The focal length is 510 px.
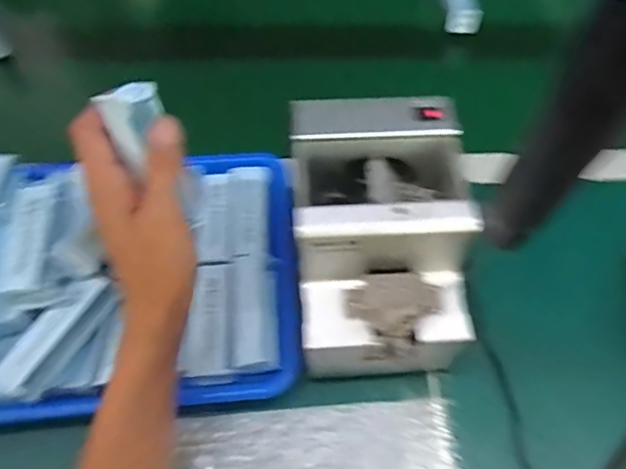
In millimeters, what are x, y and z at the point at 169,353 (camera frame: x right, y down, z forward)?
(-95, 80, 344)

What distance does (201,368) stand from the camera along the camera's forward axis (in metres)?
0.406

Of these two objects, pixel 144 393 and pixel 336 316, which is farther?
pixel 336 316

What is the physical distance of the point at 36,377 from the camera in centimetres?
39.3

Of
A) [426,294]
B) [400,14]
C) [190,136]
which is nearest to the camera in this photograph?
[426,294]

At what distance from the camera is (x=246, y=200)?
50.8 centimetres

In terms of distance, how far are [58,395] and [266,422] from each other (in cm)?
16.2

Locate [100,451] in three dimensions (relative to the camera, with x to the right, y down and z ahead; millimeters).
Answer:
(-128, 132, 313)

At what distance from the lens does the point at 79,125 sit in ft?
1.128

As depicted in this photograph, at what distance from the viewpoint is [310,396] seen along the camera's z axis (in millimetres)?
417

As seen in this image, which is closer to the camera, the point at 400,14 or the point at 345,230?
the point at 345,230

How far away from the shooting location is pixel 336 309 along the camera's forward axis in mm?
373

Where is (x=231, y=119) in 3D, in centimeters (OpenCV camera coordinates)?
(-9.9, -14.1, 65.4)

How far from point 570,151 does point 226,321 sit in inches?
11.94

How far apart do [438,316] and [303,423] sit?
143 millimetres

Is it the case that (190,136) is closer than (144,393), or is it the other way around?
(144,393)

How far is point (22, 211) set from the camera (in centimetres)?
44.2

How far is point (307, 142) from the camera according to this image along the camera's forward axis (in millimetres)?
371

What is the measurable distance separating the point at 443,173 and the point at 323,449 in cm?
23.9

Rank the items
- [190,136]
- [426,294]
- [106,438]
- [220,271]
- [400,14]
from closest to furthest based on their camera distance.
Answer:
[106,438], [426,294], [220,271], [190,136], [400,14]

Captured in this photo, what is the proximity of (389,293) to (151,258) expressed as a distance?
6.33 inches

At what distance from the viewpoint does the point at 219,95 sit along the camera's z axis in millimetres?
621

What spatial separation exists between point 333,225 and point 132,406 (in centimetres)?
17.0
